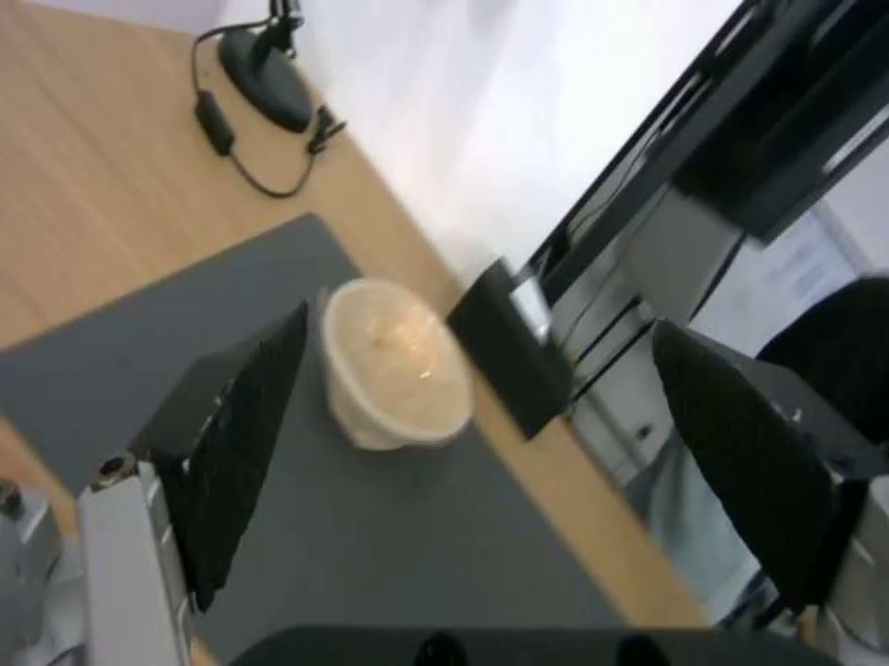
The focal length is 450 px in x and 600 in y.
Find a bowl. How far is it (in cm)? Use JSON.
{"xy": [397, 362], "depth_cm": 51.2}
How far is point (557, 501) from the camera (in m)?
0.688
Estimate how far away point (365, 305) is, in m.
0.477
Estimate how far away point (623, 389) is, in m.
2.923
